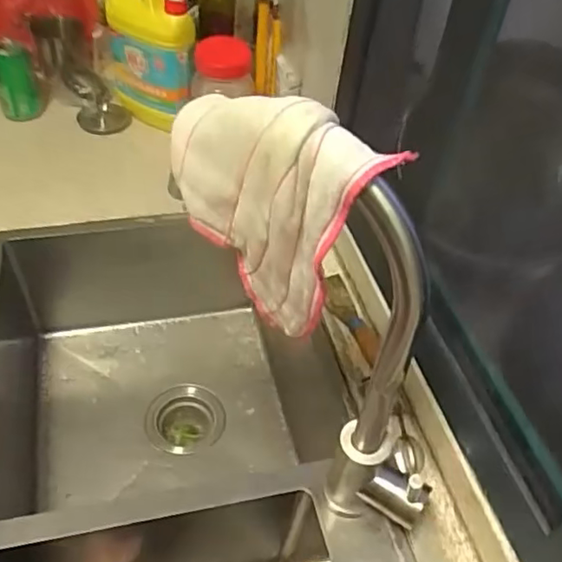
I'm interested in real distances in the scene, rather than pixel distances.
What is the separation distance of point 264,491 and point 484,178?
453 millimetres

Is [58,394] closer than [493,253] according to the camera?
No

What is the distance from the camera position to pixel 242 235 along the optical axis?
0.430 metres

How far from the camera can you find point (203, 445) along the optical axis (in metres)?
0.821

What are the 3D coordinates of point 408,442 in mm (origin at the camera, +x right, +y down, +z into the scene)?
(130, 166, 621)

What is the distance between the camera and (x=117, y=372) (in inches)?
35.30

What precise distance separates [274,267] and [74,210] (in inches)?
19.10

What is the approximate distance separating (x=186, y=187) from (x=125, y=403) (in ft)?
1.707

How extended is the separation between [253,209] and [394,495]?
0.291 m

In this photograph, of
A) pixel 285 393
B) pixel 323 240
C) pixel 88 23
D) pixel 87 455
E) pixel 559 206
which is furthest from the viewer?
pixel 88 23

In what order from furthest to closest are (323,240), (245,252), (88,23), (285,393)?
(88,23) > (285,393) > (245,252) > (323,240)

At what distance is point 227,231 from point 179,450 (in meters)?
0.475

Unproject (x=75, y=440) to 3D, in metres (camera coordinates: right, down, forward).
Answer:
(-0.275, 0.213, 0.804)

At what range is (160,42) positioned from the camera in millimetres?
888

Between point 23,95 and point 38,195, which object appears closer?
point 38,195

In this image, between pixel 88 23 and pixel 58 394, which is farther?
pixel 88 23

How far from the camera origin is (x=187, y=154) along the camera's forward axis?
397mm

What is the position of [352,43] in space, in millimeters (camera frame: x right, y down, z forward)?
(88, -293, 761)

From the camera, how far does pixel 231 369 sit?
91.2 centimetres

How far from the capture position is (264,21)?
88.8cm

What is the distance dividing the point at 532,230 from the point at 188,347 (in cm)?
51.6

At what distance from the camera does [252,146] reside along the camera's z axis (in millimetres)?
372

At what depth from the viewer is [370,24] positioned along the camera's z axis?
0.740 meters
